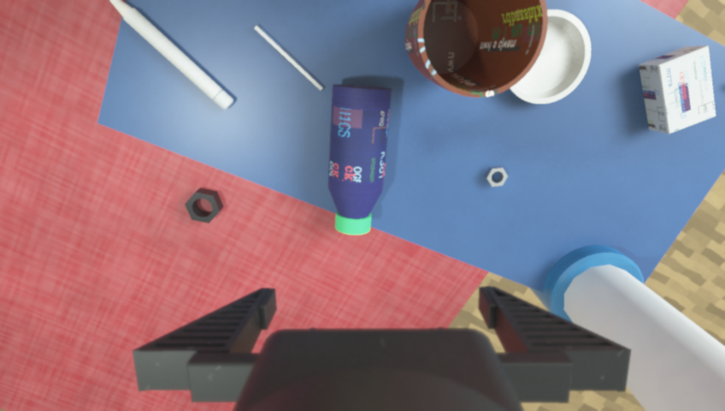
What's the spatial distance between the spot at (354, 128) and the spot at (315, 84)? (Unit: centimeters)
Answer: 5.8
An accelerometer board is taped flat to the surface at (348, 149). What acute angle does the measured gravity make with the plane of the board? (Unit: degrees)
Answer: 68
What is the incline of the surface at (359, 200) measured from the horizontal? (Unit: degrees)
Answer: 24
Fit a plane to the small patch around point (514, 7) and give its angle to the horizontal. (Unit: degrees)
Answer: 87
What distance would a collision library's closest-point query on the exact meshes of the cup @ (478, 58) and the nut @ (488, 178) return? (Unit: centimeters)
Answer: 8.5
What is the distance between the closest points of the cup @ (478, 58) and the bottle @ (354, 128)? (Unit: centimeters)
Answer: 2.4
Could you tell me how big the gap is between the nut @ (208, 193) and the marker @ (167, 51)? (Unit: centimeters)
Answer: 7.2
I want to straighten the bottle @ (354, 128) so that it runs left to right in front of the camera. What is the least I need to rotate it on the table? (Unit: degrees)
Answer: 86
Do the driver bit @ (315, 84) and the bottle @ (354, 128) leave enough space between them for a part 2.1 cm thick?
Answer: no
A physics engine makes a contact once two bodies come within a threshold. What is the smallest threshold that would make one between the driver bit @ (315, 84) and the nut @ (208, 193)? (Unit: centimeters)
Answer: 12.4
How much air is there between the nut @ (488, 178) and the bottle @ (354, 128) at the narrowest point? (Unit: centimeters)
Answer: 9.3
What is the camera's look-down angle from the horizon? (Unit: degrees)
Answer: 71
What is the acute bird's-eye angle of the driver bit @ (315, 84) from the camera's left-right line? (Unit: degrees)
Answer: 43
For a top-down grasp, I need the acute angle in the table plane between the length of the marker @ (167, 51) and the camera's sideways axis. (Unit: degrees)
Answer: 45
